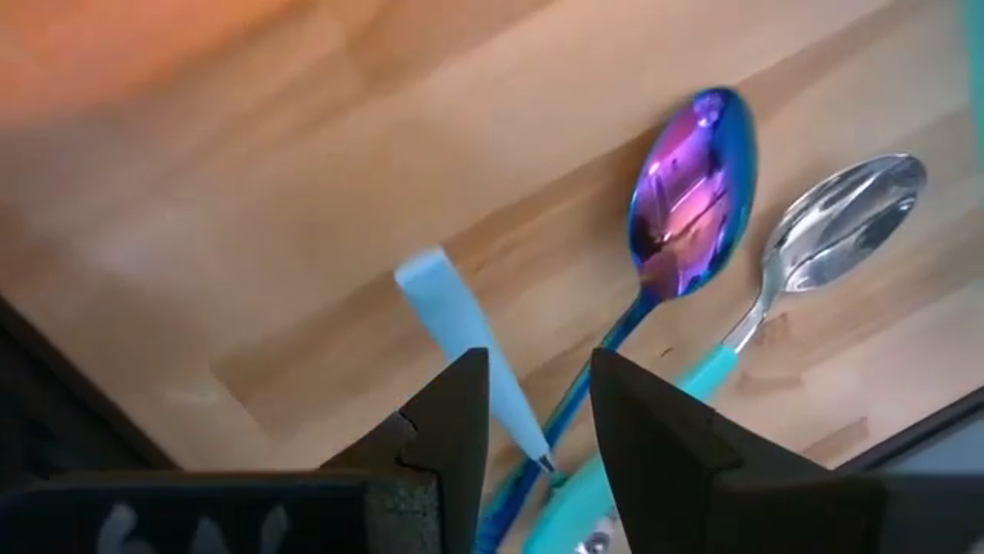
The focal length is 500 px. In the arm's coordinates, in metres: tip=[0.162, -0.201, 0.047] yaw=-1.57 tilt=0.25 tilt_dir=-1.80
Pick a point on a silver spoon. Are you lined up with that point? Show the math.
Silver spoon: pixel (846, 223)
Going straight down, the gripper lands at: (485, 272)
Error right in the picture: about 0.130 m
Error up in the picture: about 0.009 m
Picture right, in the arm's axes = (cos(yaw), sin(yaw)) = (cos(-1.57), sin(-1.57)) = (0.001, -1.000)
Picture up, in the arm's axes = (-sin(yaw), cos(yaw)) = (1.000, 0.001)
Move = error right * picture right + error up * picture up = 0.130 * (0.001, -1.000) + 0.009 * (1.000, 0.001) = (0.009, -0.130) m
New position = tip + move = (0.162, -0.201) + (0.009, -0.130) = (0.171, -0.331) m
Length of the move = sqrt(0.009^2 + (-0.130)^2) = 0.130 m
Lined up (within 0.02 m)? 0.130 >= 0.02, so no
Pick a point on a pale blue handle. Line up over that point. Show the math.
Pale blue handle: pixel (446, 308)
Going straight down, the gripper lands at: (485, 272)
Error right in the picture: about -0.014 m
Error up in the picture: about -0.009 m
Picture right, in the arm's axes = (cos(yaw), sin(yaw)) = (cos(-1.57), sin(-1.57)) = (0.001, -1.000)
Picture up, in the arm's axes = (-sin(yaw), cos(yaw)) = (1.000, 0.001)
Move = error right * picture right + error up * picture up = -0.014 * (0.001, -1.000) + (-0.009) * (1.000, 0.001) = (-0.009, 0.014) m
New position = tip + move = (0.162, -0.201) + (-0.009, 0.014) = (0.153, -0.187) m
Length of the move = sqrt((-0.009)^2 + 0.014^2) = 0.017 m
Lined up before the move (within 0.02 m)? 0.017 < 0.02, so yes
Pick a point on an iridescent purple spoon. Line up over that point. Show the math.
Iridescent purple spoon: pixel (694, 183)
Going straight down, the gripper lands at: (485, 272)
Error right in the picture: about 0.061 m
Error up in the picture: about 0.028 m
Picture right, in the arm's axes = (cos(yaw), sin(yaw)) = (cos(-1.57), sin(-1.57)) = (0.001, -1.000)
Picture up, in the arm's axes = (-sin(yaw), cos(yaw)) = (1.000, 0.001)
Move = error right * picture right + error up * picture up = 0.061 * (0.001, -1.000) + 0.028 * (1.000, 0.001) = (0.028, -0.061) m
New position = tip + move = (0.162, -0.201) + (0.028, -0.061) = (0.190, -0.262) m
Length of the move = sqrt(0.028^2 + (-0.061)^2) = 0.067 m
Lined up before the move (within 0.02 m)? 0.067 >= 0.02, so no
